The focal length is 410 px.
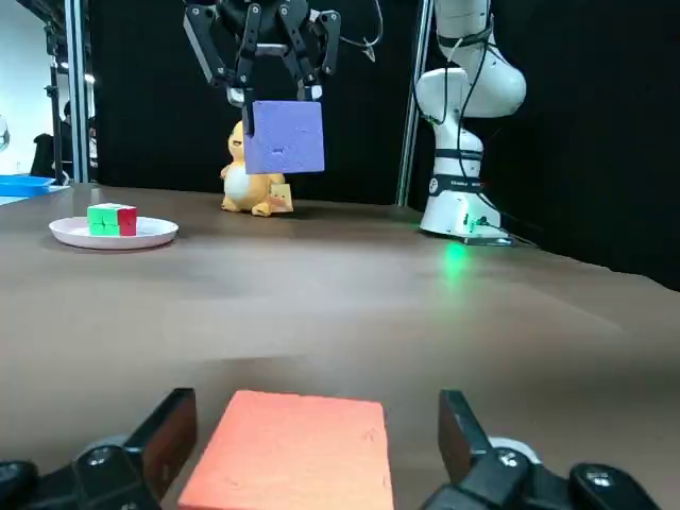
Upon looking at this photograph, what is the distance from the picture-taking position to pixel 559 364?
363 mm

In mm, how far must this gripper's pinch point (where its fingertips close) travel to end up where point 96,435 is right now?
148

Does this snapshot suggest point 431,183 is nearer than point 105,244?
No

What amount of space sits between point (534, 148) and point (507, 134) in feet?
0.36

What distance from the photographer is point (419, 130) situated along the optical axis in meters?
1.59

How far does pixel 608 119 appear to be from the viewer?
83.5 cm

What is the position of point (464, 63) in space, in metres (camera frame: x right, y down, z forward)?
(0.271, -0.435, 0.901)

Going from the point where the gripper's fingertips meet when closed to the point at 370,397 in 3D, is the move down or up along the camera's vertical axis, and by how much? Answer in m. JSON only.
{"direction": "down", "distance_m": 0.044}

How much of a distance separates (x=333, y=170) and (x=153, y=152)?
2.093 feet

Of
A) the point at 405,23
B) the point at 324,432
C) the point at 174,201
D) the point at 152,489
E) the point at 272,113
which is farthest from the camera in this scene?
the point at 405,23

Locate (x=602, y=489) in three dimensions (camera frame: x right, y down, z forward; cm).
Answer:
(5.4, 4.7, 8.4)

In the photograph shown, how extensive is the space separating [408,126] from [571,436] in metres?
1.49

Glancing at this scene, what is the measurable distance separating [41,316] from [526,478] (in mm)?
408

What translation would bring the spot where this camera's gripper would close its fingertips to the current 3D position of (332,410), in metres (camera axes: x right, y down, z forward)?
(0.005, 0.007, 0.002)

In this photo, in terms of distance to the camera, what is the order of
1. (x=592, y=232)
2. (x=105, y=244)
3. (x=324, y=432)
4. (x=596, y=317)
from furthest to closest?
(x=592, y=232) → (x=105, y=244) → (x=596, y=317) → (x=324, y=432)

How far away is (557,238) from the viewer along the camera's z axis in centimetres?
95.4

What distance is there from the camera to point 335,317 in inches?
16.82

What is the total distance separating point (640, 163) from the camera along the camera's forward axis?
775 millimetres

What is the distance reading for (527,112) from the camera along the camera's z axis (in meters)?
1.03

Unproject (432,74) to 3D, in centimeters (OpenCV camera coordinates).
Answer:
(21.4, -43.7, 96.3)

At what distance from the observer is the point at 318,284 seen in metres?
0.54

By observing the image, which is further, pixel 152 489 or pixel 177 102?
pixel 177 102

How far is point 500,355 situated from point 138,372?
299mm

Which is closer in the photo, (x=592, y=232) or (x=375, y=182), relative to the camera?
(x=592, y=232)

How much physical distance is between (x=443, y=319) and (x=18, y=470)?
1.323 ft

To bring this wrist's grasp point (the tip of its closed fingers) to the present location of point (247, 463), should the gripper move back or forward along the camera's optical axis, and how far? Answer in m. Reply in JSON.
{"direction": "back", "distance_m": 0.028}

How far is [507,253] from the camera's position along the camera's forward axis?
0.88 m
